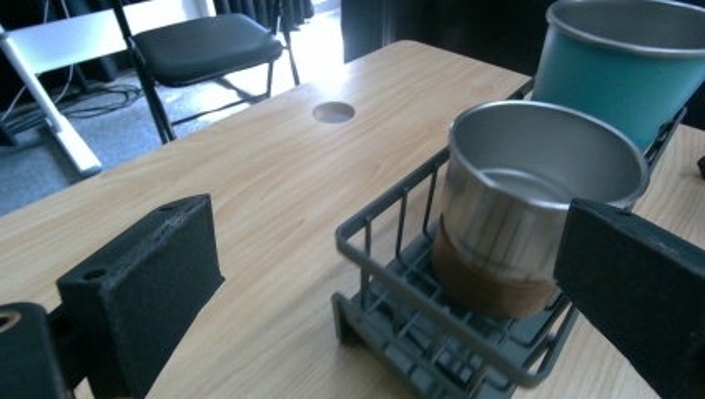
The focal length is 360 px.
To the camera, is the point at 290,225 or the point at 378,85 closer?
the point at 290,225

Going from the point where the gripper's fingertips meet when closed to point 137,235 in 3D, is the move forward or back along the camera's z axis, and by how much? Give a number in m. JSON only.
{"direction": "back", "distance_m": 0.045}

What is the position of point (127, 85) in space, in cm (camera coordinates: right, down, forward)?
(-114.5, -58.1, 181.9)

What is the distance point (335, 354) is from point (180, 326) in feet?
0.540

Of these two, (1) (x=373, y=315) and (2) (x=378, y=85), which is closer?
(1) (x=373, y=315)

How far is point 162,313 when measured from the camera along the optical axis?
0.068 metres

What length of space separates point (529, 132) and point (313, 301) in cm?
17.0

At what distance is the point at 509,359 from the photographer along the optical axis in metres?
0.115

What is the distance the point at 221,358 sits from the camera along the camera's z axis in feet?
0.722

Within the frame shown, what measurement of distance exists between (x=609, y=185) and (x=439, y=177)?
18.3 centimetres

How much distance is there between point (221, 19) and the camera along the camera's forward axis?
118.5 centimetres

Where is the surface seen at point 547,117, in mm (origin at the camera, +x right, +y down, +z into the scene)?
(96, -41, 177)

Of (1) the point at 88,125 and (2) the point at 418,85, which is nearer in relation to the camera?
(2) the point at 418,85

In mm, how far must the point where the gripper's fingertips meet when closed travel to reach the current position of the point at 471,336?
50

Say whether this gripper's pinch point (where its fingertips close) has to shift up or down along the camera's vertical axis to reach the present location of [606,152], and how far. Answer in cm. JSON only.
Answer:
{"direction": "up", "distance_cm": 2.9}

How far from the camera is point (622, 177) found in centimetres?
15.3

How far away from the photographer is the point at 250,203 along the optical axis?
319mm

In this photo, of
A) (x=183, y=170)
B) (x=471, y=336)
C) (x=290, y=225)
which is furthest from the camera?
(x=183, y=170)

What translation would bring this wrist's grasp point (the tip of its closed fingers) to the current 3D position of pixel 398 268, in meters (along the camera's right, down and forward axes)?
(0.018, 0.034, 0.103)

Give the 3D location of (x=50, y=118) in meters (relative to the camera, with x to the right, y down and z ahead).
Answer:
(-1.204, -0.323, 1.427)

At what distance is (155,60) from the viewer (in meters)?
0.950

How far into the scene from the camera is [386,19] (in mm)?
1356

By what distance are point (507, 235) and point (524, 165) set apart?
0.068 m

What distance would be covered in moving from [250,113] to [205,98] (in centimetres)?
141.7

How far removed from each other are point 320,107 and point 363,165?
126 millimetres

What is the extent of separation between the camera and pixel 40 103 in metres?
1.381

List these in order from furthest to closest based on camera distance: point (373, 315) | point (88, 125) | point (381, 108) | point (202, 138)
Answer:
point (88, 125)
point (381, 108)
point (202, 138)
point (373, 315)
